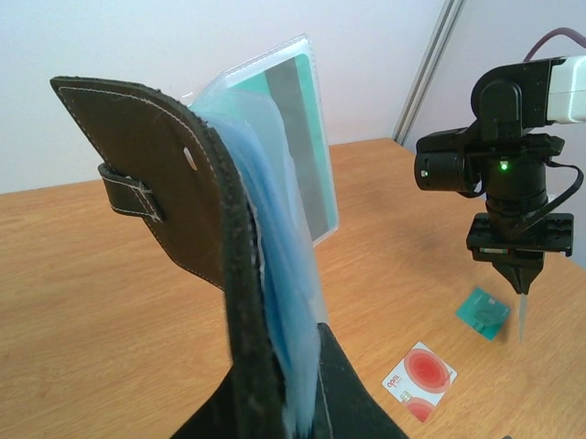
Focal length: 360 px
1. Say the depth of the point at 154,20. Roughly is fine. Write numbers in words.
four hundred seventy-eight millimetres
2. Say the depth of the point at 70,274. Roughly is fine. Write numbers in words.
four hundred twenty-one millimetres
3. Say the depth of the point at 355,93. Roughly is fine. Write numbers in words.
seven hundred seventy millimetres
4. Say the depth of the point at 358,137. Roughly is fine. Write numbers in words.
eight hundred sixty-five millimetres
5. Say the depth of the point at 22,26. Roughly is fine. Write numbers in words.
four hundred ten millimetres
